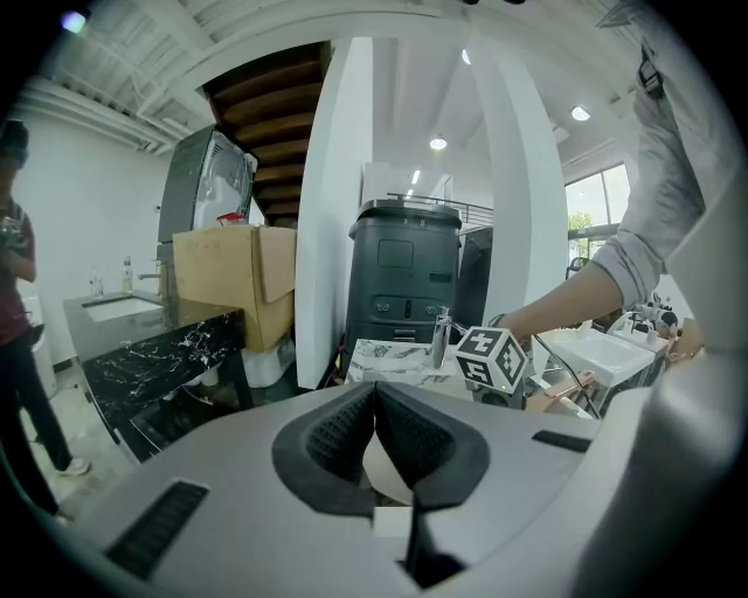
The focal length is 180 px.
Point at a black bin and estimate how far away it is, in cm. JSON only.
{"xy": [402, 282], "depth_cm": 82.4}
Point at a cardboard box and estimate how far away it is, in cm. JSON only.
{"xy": [229, 282], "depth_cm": 52.9}
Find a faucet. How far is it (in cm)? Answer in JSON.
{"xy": [441, 339], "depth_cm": 44.7}
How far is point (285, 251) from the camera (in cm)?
66.0
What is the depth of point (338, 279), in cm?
115.9
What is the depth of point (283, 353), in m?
1.110
